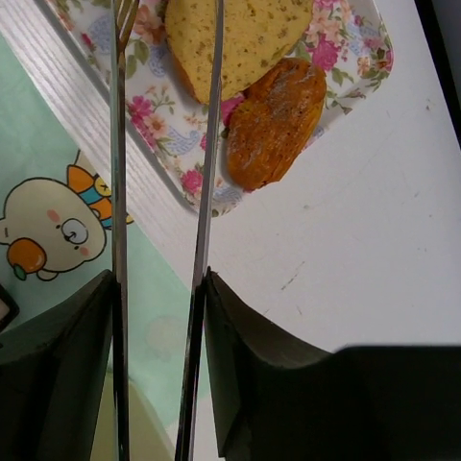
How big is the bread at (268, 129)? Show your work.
Physical size ≈ 9.7 cm
Edge pixels: (234, 181), (312, 64)
Size in the image = √((312 - 234)² + (181 - 64)²) = 141 px
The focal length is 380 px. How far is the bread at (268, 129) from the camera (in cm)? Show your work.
Distance from the camera = focal length · physical size / size in the image = 380 · 9.7 / 141 = 26.1 cm
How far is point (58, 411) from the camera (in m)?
0.075
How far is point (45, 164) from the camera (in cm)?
24.8
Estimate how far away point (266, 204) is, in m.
0.312
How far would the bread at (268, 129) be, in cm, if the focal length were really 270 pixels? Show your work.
Distance from the camera = focal length · physical size / size in the image = 270 · 9.7 / 141 = 18.6 cm
